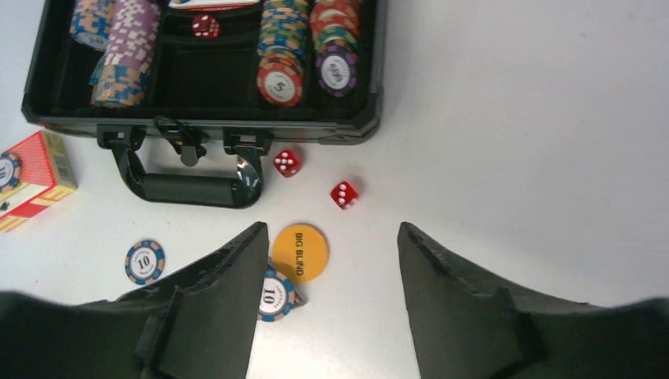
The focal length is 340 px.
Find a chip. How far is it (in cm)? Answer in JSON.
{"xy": [145, 258], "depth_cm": 31.1}
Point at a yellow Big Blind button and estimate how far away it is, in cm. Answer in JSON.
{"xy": [300, 253], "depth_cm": 28.1}
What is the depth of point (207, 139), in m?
0.29
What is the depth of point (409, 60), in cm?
29.2
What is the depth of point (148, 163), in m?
0.33
